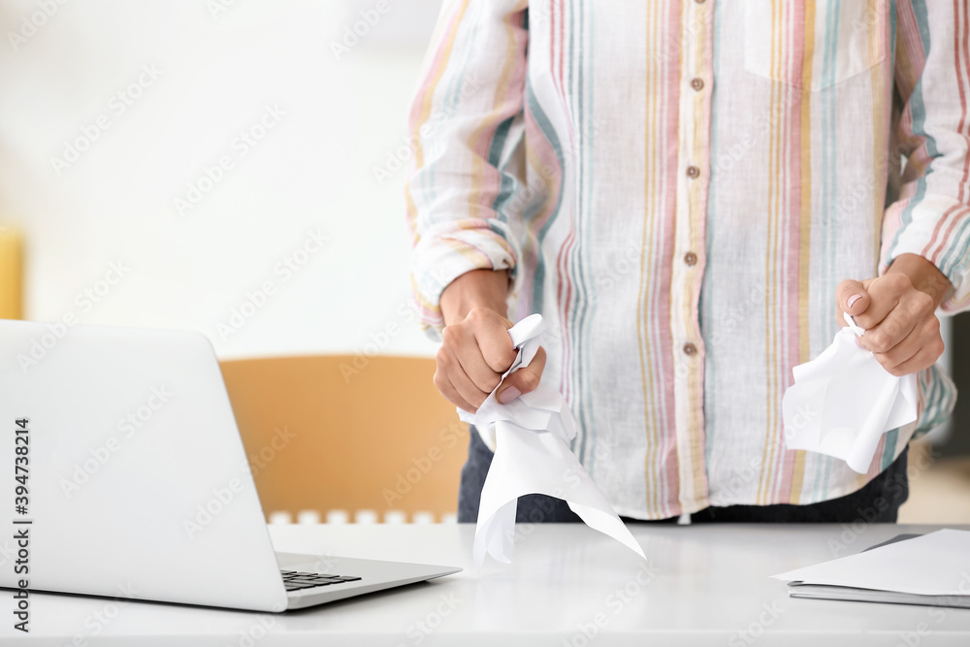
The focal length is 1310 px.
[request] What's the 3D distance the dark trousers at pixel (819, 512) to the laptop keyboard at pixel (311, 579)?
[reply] roughly 53.7 cm
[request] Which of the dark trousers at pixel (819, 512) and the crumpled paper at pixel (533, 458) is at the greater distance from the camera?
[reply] the dark trousers
